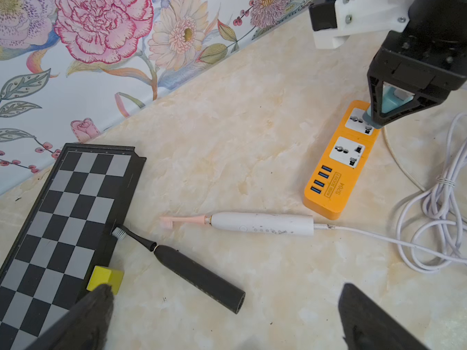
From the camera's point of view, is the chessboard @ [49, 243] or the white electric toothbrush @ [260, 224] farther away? The chessboard.
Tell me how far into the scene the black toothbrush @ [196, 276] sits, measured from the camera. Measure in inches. 11.4 inches.
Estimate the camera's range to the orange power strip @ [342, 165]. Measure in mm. 292 millimeters.
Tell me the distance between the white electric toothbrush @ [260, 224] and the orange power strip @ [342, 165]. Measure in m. 0.124 meters.
